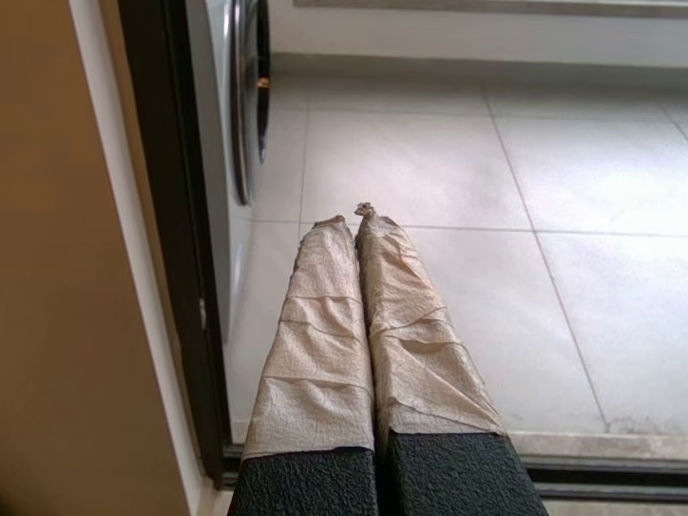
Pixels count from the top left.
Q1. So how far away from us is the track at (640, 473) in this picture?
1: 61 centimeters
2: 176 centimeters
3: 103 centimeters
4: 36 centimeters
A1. 3: 103 centimeters

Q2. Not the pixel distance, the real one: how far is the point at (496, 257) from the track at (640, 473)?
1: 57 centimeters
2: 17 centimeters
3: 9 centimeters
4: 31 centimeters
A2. 1: 57 centimeters

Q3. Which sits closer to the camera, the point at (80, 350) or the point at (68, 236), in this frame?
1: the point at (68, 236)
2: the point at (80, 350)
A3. 1: the point at (68, 236)

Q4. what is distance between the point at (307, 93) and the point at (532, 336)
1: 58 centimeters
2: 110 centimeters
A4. 2: 110 centimeters

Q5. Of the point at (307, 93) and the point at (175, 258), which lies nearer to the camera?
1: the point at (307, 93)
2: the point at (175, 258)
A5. 2: the point at (175, 258)

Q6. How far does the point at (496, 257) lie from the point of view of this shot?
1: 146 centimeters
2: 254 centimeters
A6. 1: 146 centimeters

